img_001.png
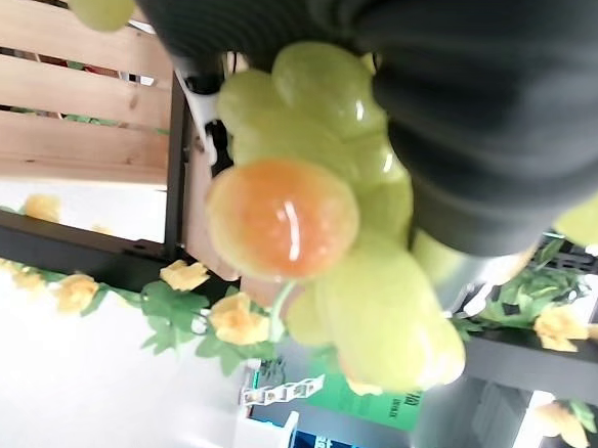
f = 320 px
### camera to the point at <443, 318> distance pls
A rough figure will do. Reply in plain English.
Close to 8 cm.

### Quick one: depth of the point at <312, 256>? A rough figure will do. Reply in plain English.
The depth is 7 cm.

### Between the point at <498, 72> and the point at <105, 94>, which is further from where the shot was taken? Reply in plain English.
The point at <105, 94> is farther.

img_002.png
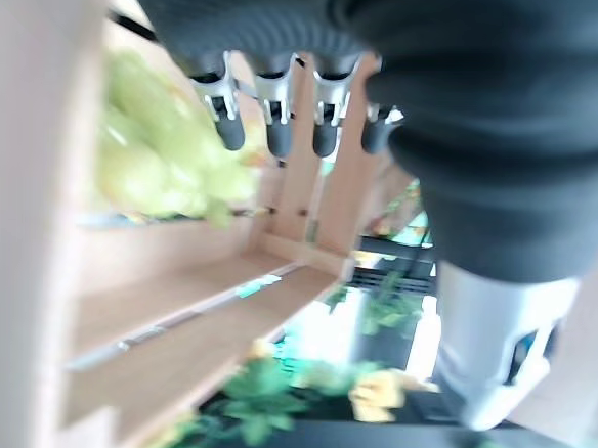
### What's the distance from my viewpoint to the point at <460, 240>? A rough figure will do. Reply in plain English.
7 cm or so.

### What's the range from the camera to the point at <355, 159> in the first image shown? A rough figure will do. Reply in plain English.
9 cm, roughly.

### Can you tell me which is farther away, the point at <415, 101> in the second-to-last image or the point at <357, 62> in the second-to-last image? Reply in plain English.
The point at <357, 62> in the second-to-last image, it's more distant.

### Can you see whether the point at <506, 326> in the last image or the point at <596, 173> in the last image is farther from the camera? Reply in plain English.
The point at <506, 326> in the last image, it's more distant.

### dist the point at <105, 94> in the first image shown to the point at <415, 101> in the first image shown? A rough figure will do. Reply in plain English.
Looks like 53 cm.

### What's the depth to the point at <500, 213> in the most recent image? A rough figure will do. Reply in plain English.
About 6 cm from the camera.

